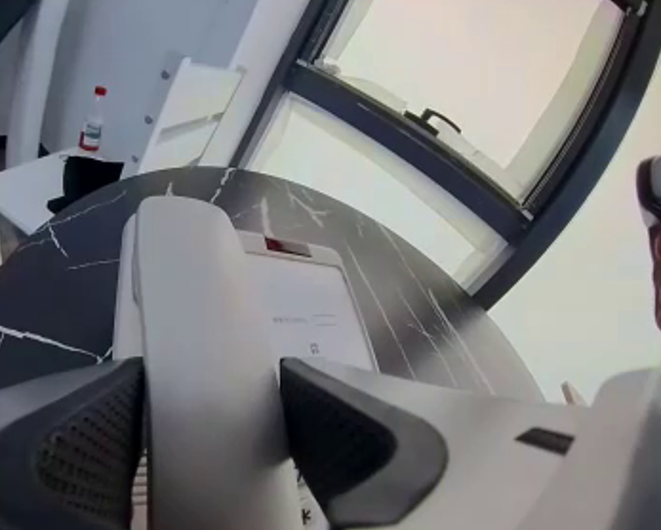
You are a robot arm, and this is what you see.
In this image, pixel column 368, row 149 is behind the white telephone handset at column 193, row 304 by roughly 84.2 cm.
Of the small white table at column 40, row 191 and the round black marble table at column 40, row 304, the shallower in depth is the round black marble table.
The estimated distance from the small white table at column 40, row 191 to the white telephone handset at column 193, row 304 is 74.8 cm.
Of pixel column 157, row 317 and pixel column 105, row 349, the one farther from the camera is pixel column 105, row 349.
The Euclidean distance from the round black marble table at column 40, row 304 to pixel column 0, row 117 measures 165.3 cm.
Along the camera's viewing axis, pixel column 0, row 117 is 65.6 cm out.
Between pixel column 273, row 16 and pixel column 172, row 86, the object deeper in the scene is pixel column 273, row 16.
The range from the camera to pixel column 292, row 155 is 101.3 cm.
